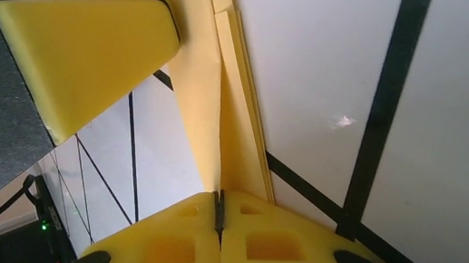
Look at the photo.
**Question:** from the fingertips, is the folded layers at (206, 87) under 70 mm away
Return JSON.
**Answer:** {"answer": true}

